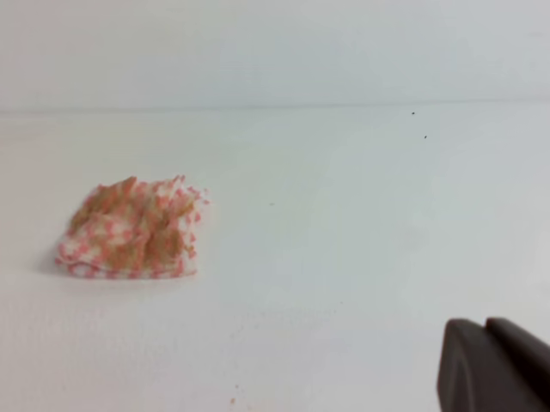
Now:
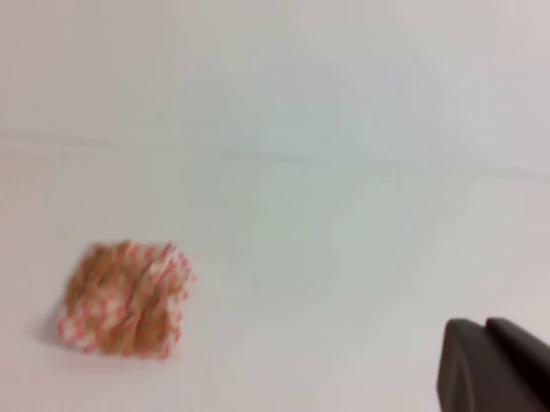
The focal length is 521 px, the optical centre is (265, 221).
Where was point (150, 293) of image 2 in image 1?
[159, 217]
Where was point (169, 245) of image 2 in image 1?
[177, 176]
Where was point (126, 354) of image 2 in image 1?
[136, 269]
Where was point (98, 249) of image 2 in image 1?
[102, 188]
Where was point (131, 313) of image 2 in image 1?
[140, 233]
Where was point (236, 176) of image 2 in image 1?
[242, 126]
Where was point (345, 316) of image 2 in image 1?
[377, 223]
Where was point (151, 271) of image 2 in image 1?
[159, 194]
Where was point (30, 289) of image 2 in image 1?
[30, 228]
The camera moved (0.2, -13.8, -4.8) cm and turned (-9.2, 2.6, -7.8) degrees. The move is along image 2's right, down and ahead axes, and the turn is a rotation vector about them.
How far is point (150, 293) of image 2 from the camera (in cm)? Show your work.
Match in image 1: (159, 217)
Lens distortion: small
With the camera's turn undone = (159, 217) rotated by (9.2, -2.6, 7.8) degrees = (140, 116)
Disparity in y = 116 - 293 = -177 px
Pixels from centre = 116 - 221 = -105 px
Depth = (focal length × move down - pixels from centre × move ahead) / disparity = (521 × (-13.8) - (-105) × (-4.8)) / (-177) = (-7189.8 - 504) / (-177) = -7693.8 / (-177) = 43.5 cm
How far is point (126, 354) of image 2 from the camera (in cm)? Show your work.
Match in image 1: (136, 269)
Lens distortion: small
With the camera's turn undone = (136, 269) rotated by (9.2, -2.6, 7.8) degrees = (111, 166)
Disparity in y = 166 - 354 = -188 px
Pixels from centre = 166 - 221 = -55 px
Depth = (focal length × move down - pixels from centre × move ahead) / disparity = (521 × (-13.8) - (-55) × (-4.8)) / (-188) = (-7189.8 - 264) / (-188) = -7453.8 / (-188) = 39.6 cm
